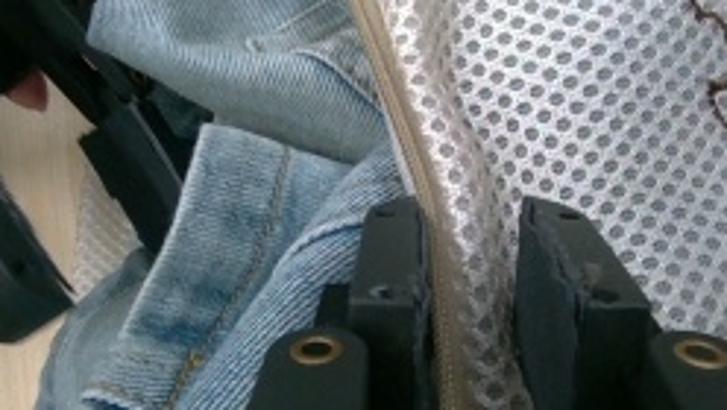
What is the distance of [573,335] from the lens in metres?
0.07

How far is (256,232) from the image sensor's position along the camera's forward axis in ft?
0.46

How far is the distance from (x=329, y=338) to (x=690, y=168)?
9.6cm

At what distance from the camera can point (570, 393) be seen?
75 mm

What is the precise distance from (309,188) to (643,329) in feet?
0.28

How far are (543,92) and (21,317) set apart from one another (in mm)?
108

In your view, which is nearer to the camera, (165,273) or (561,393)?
(561,393)

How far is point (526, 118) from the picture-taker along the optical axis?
12.3 cm

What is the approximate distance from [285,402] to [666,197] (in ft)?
0.32

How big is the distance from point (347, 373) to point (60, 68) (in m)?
0.14

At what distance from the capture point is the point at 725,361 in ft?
0.22

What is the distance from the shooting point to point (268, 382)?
2.58 inches

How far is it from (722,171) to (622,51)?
0.04 m

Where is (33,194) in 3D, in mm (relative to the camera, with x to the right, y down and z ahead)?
(-121, -4, 243)

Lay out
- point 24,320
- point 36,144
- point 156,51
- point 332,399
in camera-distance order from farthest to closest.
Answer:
point 36,144 > point 156,51 > point 24,320 > point 332,399

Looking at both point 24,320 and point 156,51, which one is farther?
point 156,51

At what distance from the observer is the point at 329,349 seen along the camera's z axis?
2.81 inches

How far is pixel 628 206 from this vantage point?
4.93 inches

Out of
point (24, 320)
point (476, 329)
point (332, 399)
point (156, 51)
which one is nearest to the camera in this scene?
point (332, 399)

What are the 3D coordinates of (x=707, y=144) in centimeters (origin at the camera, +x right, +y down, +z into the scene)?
(7.5, -1.3, 13.3)

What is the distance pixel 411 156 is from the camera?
11.2cm

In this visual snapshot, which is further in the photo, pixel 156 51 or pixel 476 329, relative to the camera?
pixel 156 51

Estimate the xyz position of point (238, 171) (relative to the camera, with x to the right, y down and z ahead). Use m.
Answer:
(-0.027, -0.007, 0.140)
